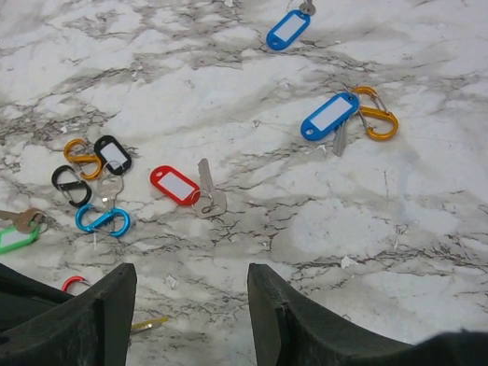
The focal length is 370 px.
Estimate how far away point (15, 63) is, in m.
0.407
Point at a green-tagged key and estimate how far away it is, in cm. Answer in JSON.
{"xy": [7, 240], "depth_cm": 31.4}
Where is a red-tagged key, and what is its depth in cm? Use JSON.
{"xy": [167, 179], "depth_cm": 29.8}
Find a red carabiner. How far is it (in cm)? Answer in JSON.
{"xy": [76, 279], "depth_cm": 28.3}
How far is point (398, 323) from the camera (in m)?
0.224
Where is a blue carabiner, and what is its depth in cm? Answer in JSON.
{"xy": [107, 217], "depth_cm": 29.4}
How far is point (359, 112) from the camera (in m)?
0.278
